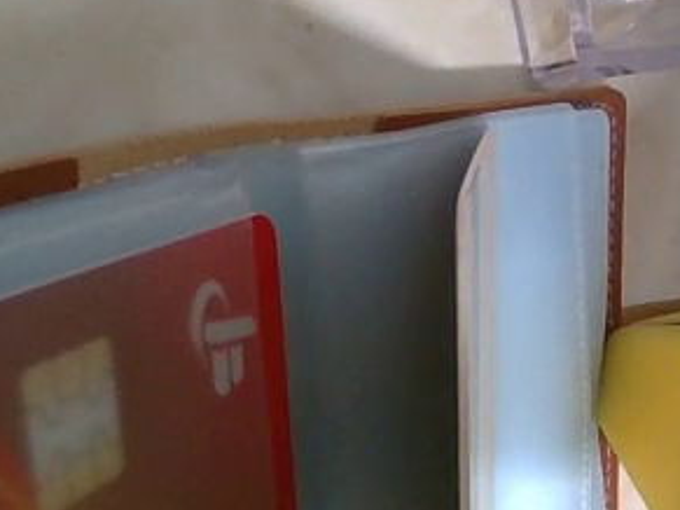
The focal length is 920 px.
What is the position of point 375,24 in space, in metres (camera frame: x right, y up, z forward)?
(0.005, 0.028, 0.114)

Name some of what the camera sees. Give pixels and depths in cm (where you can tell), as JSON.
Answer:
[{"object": "white card", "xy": [473, 326]}, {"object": "card holder", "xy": [363, 335], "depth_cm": 11.4}]

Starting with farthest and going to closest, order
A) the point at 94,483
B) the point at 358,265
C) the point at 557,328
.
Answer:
the point at 557,328, the point at 358,265, the point at 94,483

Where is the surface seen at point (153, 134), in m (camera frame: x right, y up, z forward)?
(-0.018, 0.012, 0.095)

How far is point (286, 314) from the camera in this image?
0.343 feet

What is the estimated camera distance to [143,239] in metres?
0.085

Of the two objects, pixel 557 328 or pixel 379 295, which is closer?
pixel 379 295

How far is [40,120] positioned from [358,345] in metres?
0.046

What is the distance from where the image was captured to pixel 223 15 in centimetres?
9.9

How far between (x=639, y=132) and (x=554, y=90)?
0.029 meters

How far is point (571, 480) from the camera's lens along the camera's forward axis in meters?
0.144

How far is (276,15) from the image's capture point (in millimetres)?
103

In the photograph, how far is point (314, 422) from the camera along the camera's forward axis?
10.9 centimetres

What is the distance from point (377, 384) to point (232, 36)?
0.046 meters

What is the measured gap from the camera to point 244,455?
9.5cm

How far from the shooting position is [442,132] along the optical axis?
12.0 centimetres

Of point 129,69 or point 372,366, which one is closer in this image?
point 129,69

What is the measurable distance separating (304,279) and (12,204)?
0.035 m
